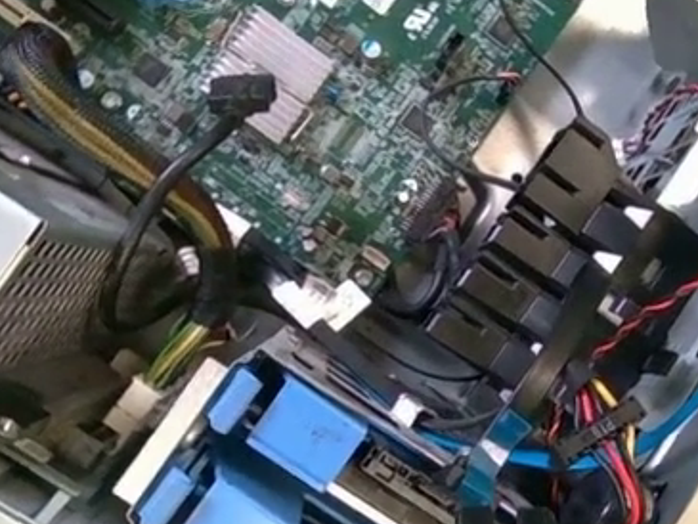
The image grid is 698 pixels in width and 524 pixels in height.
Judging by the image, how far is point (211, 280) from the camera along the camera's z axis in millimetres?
276

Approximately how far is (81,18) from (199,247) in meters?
0.137

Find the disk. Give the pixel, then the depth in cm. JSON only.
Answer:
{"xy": [387, 500], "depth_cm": 21.0}

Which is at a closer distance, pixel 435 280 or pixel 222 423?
pixel 222 423

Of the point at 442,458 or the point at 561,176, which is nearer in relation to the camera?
the point at 442,458

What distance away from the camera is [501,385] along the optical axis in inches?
10.70

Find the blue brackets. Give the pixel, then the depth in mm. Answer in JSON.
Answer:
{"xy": [272, 452], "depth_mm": 204}

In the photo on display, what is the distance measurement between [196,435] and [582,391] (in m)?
0.107

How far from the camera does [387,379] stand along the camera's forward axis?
0.271 meters

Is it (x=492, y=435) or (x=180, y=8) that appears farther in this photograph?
(x=180, y=8)

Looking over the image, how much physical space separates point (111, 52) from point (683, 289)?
10.28 inches

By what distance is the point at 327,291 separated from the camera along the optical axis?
0.280 metres

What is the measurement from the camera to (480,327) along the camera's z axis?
27.3cm

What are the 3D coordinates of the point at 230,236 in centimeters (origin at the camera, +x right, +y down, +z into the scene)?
(-4.2, -0.9, 28.4)

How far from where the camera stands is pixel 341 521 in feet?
0.803

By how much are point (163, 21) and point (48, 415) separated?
0.190 m

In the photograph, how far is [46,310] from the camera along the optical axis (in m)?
0.241

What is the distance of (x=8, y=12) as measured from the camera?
1.100 ft

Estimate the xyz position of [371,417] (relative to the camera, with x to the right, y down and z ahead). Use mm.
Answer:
(7, 45, 214)
